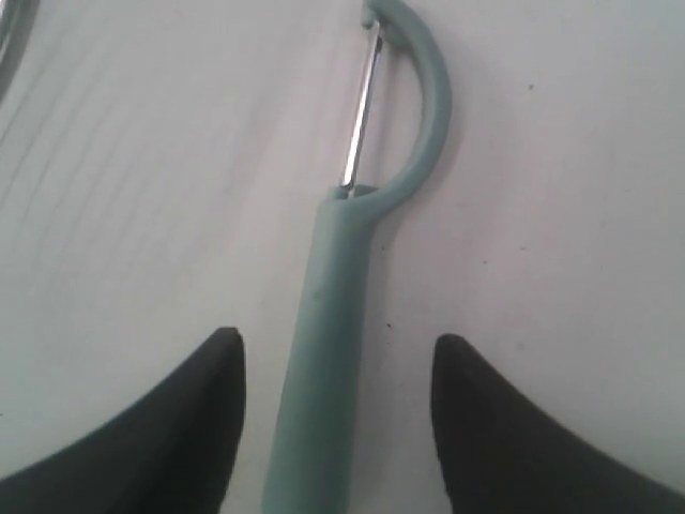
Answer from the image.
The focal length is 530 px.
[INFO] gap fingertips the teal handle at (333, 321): 2.9 cm
